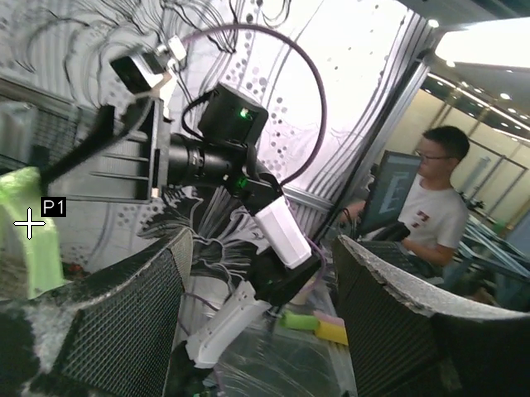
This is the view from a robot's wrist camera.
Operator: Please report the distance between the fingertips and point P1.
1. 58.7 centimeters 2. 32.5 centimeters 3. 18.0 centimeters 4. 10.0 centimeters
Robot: 3
